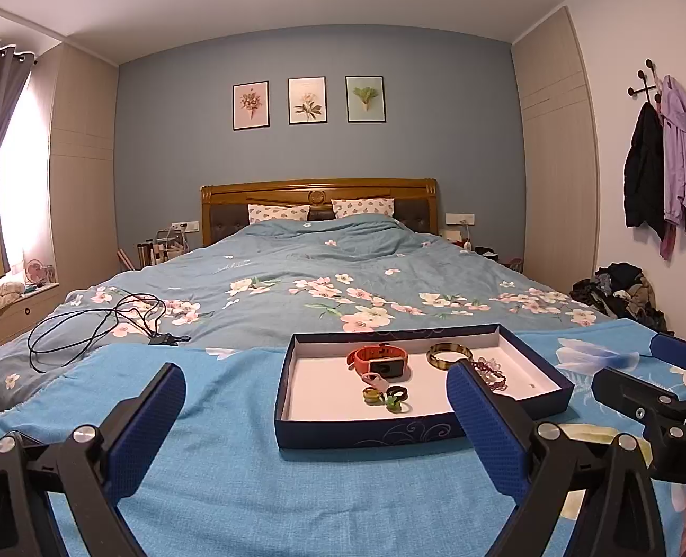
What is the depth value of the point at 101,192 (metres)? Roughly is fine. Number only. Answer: 2.2
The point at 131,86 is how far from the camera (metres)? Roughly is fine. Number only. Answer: 2.1
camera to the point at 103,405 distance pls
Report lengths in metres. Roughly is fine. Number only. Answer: 0.3
